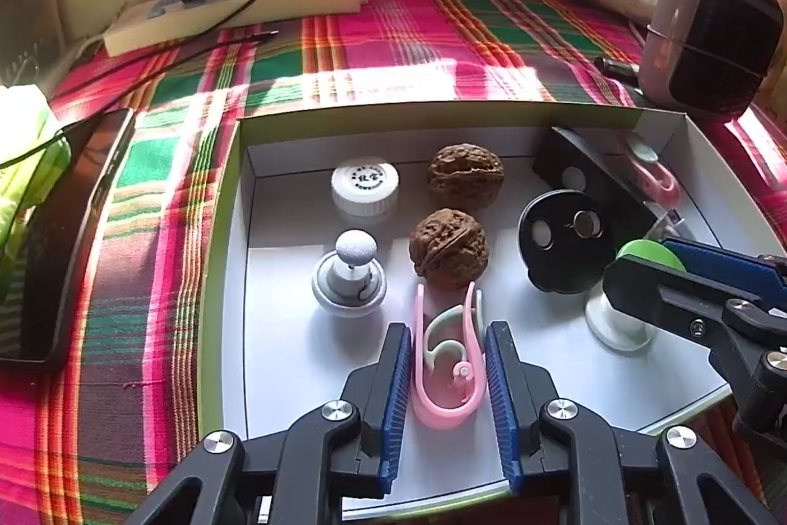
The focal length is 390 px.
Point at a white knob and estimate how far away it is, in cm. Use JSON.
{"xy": [357, 248], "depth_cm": 11.8}
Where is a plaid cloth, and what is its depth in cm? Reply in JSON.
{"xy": [519, 43], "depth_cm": 30.4}
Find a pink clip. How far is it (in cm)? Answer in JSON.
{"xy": [466, 389], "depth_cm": 11.7}
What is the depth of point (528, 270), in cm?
14.4
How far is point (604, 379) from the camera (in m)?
0.133
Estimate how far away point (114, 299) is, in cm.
12.2
